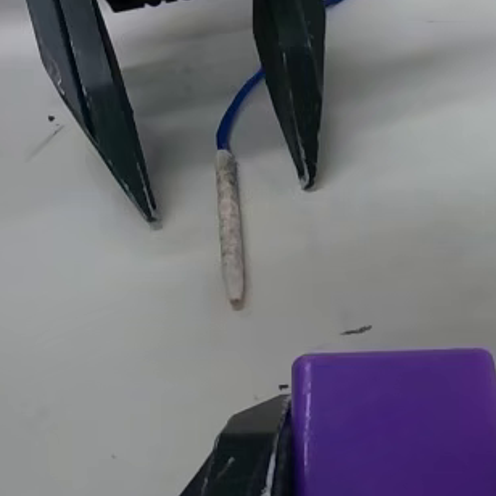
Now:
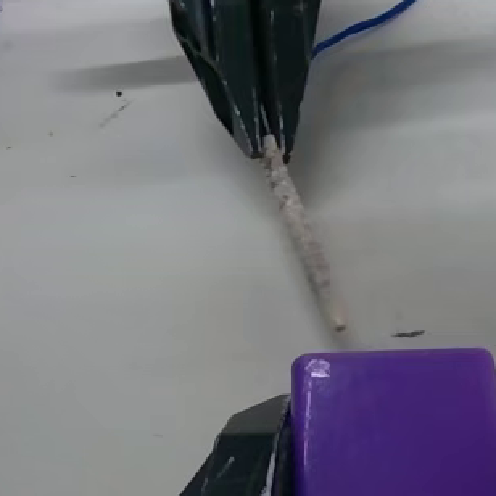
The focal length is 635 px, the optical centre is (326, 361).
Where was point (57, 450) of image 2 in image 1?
[16, 482]
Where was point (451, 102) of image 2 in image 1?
[383, 97]
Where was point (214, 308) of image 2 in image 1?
[164, 324]
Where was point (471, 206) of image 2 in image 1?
[409, 199]
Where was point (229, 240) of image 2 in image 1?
[173, 255]
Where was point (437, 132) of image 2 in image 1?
[371, 129]
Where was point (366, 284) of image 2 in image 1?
[312, 285]
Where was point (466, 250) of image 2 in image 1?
[408, 242]
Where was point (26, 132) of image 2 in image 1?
out of view
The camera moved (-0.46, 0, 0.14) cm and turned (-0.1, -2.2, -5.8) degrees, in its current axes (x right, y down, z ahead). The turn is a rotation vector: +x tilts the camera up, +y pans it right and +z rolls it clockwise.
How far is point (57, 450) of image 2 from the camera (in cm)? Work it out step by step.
Match in image 1: (16, 482)
Lens distortion: small
Corrected for the turn = (16, 482) rotated by (0.1, 2.2, 5.8) degrees = (35, 449)
Shift in x = 35 − 57 = -22 px
Pixels from centre = 35 − 326 = -291 px
Depth = (focal length × move right − pixels from centre × move ahead) / shift = (635 × (-0.46) − (-291) × 0.14) / (-22) = (-292.1 − (-40.74)) / (-22) = -251.36 / (-22) = 11.4 cm
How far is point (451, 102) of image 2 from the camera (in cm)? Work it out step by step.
Match in image 1: (383, 97)
Lens distortion: small
Corrected for the turn = (383, 97) rotated by (0.1, 2.2, 5.8) degrees = (434, 103)
Shift in x = 434 − 451 = -17 px
Pixels from centre = 434 − 326 = 108 px
Depth = (focal length × move right − pixels from centre × move ahead) / shift = (635 × (-0.46) − 108 × 0.14) / (-17) = (-292.1 − 15.12) / (-17) = -307.22 / (-17) = 18.1 cm
